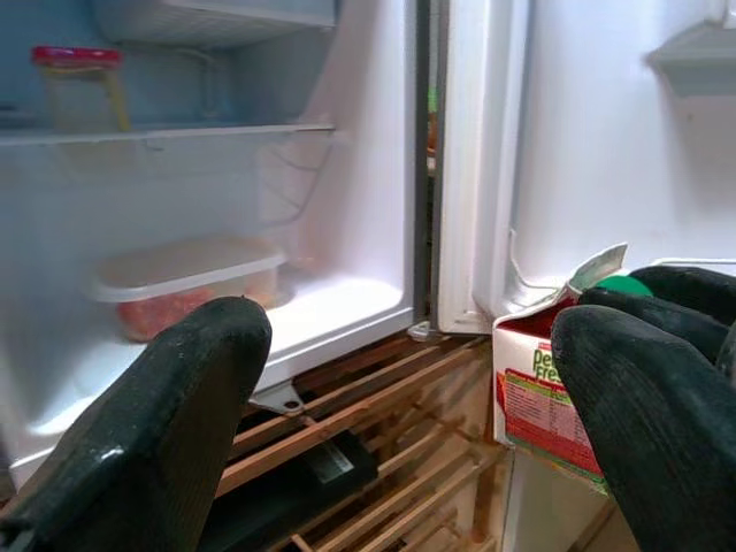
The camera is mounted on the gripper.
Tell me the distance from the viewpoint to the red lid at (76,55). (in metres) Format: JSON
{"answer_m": 0.354}
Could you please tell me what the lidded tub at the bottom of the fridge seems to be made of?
Translucent plastic.
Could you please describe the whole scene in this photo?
A small white refrigerator stands open on a slatted rack, with a clear, red-lidded container on its upper shelf and a lidded tub holding something reddish below. Two dark gripper fingers reach in from the bottom of the view. Beside the open door on the right is a red and white carton with a green cap, partly hidden by one of the fingers.
